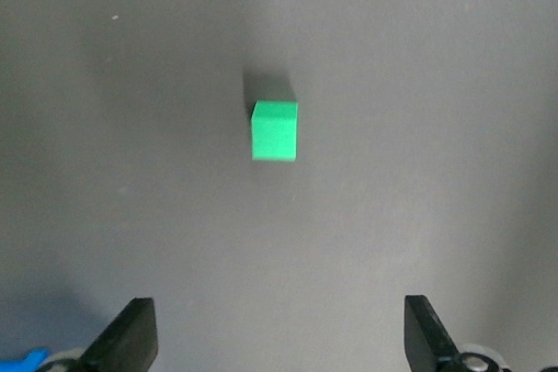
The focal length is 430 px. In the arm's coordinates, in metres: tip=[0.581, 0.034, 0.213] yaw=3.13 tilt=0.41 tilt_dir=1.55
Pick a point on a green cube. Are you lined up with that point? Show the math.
Green cube: pixel (275, 131)
Going straight down, the gripper lands at: (294, 130)
Gap right in the image ≈ -0.015 m
Gap up in the image ≈ -0.001 m
Image right, in the arm's axes = (cos(yaw), sin(yaw)) = (cos(3.13), sin(3.13)) = (-1.000, 0.012)
Image up, in the arm's axes = (-sin(yaw), cos(yaw)) = (-0.012, -1.000)
Move = gap right × image right + gap up × image up = -0.015 × (-1.000, 0.012) + (-0.001) × (-0.012, -1.000) = (0.015, 0.001) m
Target = tip + move = (0.581, 0.034) + (0.015, 0.001) = (0.596, 0.035) m
Length of the move = √(0.015² + 0.001²) = 0.015 m
Lined up (within 0.02 m)? 0.015 < 0.02, so yes
